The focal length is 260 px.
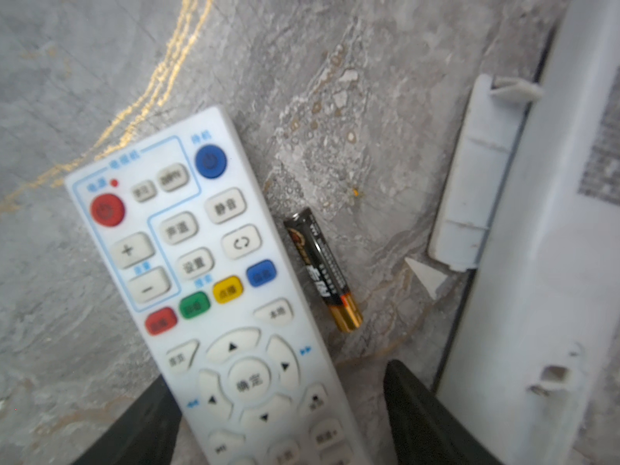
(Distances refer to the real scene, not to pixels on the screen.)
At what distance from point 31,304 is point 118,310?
0.029 metres

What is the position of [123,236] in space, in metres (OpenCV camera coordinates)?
(-0.052, 0.001, 0.066)

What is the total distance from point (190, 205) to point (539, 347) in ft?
0.379

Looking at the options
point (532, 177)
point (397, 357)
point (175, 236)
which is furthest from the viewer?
point (397, 357)

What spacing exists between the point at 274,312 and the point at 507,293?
75mm

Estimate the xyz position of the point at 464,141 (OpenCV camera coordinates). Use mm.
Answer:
(51, -29, 94)

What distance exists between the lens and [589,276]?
0.091 m

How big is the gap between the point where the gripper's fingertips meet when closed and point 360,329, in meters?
0.035

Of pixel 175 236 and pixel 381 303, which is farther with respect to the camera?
pixel 381 303

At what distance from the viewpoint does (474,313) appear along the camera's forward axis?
0.098 metres

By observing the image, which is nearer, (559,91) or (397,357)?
(559,91)

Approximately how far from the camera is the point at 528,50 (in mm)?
97

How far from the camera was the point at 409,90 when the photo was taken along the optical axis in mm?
92

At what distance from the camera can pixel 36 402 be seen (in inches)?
3.36

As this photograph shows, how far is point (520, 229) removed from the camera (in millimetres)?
89

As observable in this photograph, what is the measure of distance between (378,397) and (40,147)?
148 millimetres

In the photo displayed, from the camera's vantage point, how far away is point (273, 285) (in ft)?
0.250

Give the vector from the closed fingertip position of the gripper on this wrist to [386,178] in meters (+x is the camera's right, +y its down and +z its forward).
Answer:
(0.038, -0.067, 0.001)

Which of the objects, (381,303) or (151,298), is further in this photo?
(381,303)

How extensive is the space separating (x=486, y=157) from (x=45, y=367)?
170 mm

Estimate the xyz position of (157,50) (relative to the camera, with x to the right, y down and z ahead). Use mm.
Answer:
(-47, -53, 75)

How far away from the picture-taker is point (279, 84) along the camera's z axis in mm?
83

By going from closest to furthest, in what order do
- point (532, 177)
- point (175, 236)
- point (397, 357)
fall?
1. point (175, 236)
2. point (532, 177)
3. point (397, 357)

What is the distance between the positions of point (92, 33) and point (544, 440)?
0.198m

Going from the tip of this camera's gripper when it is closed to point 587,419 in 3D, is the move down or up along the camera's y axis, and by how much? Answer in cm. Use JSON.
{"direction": "down", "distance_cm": 2.9}

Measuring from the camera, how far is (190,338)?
7.4 centimetres

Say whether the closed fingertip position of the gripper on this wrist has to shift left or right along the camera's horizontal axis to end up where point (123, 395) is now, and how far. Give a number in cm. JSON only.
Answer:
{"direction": "left", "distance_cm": 5.8}
